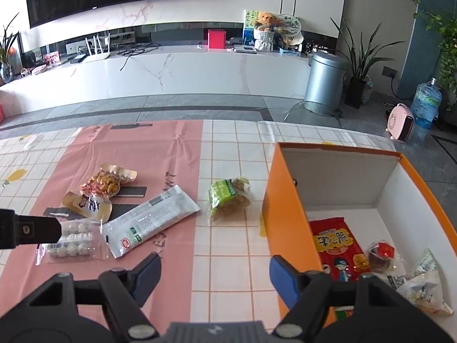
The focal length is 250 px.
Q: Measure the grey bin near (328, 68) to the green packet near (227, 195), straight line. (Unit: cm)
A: About 142.6 centimeters
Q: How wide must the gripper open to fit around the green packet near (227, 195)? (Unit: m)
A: About 0.053 meters
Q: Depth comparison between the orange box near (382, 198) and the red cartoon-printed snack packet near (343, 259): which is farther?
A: The orange box
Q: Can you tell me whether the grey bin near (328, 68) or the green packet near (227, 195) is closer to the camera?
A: The green packet
